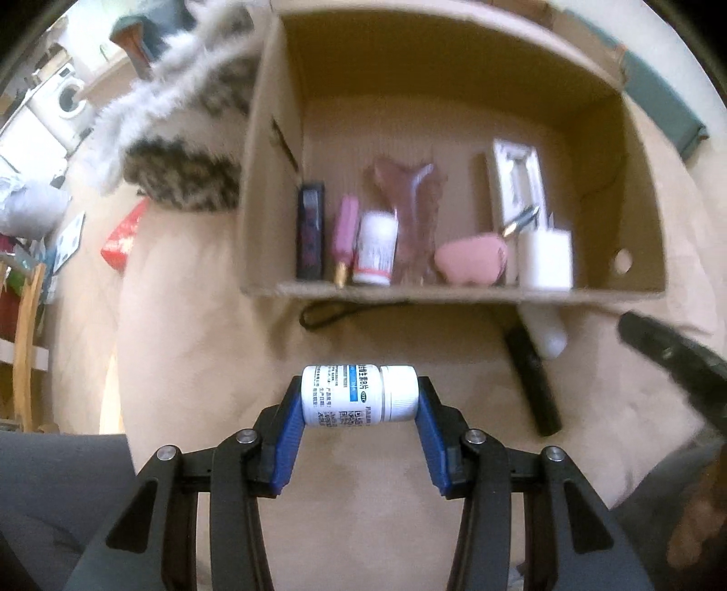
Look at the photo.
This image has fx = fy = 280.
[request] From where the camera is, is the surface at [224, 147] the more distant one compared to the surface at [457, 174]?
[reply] No.
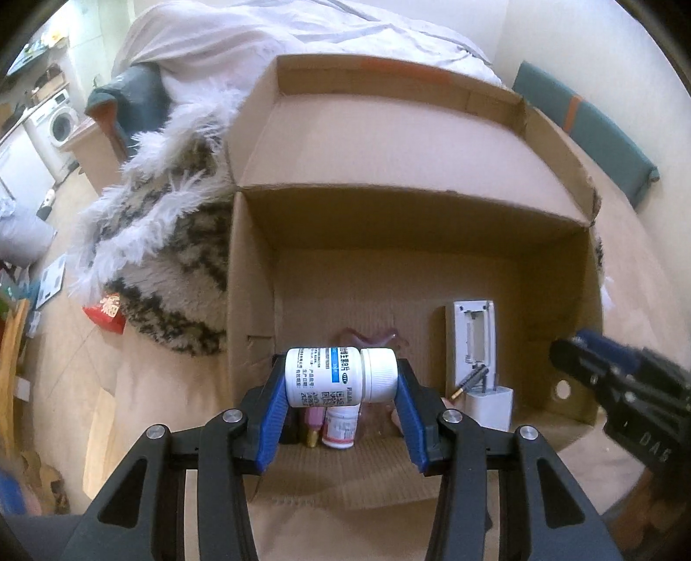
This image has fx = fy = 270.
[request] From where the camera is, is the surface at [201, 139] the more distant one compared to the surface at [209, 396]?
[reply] No.
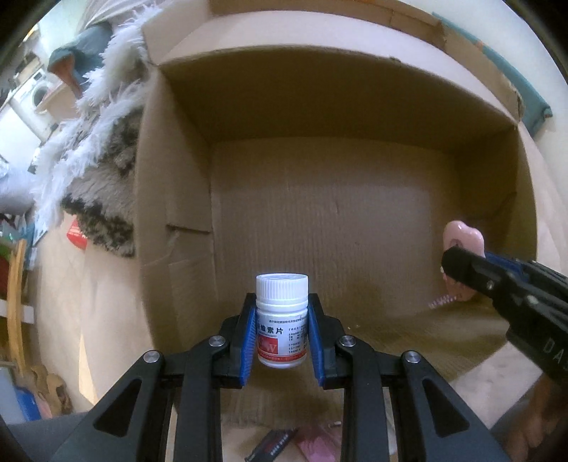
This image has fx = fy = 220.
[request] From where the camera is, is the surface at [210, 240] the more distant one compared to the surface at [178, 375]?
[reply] Yes.
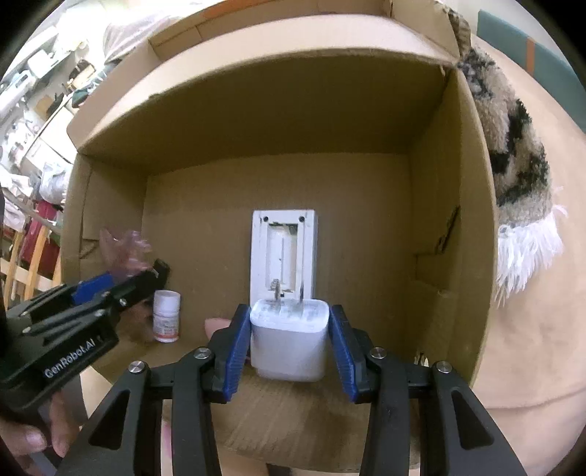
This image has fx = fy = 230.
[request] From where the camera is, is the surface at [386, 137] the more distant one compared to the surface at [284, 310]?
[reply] Yes.
